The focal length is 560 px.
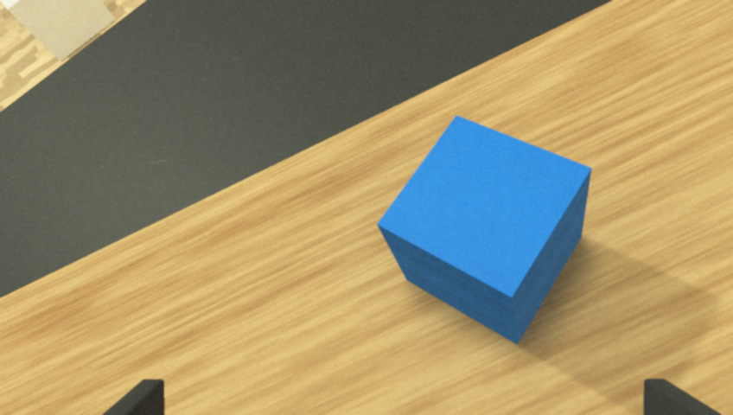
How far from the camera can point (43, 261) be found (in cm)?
25.7

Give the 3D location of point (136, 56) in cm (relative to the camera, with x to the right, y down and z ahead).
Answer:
(-13.0, -8.5, 31.4)

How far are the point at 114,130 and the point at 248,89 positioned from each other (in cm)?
7.5

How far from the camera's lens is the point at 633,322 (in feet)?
0.580

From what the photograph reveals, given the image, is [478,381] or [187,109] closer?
[478,381]

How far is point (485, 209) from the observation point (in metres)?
0.160

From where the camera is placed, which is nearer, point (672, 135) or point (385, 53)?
point (672, 135)

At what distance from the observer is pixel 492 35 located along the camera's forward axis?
0.252 m

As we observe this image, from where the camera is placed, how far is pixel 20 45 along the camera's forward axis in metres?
1.811

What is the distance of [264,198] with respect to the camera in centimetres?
24.0

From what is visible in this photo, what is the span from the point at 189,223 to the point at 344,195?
0.071 meters

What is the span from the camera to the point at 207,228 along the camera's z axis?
240 millimetres

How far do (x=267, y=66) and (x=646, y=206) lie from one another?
186 mm

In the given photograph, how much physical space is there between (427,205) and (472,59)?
0.360 feet

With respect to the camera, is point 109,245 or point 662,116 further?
point 109,245

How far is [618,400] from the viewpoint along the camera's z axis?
167 millimetres

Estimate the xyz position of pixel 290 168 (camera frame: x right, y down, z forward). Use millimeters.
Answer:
(-34, -17, 244)
